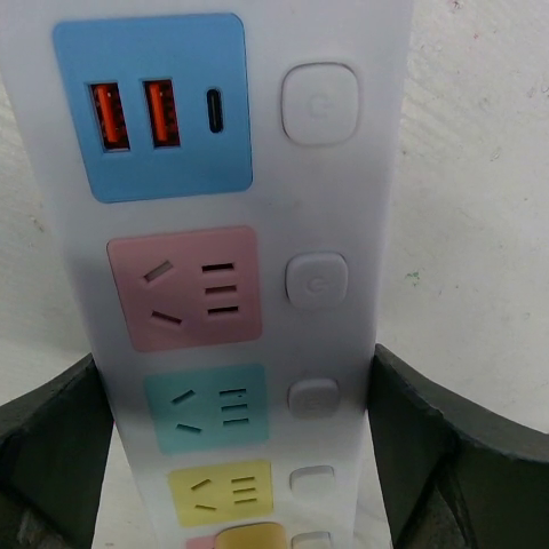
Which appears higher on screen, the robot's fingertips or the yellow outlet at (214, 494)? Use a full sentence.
In the 2D image, the robot's fingertips appear higher than the yellow outlet at (214, 494).
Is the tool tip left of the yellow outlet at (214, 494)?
No
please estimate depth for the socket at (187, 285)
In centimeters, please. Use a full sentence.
The socket at (187, 285) has a depth from the camera of 10.4cm.
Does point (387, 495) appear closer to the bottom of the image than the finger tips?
Yes.
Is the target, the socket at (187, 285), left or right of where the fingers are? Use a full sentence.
Aligning the TCP with the socket at (187, 285) requires a shift to the left.
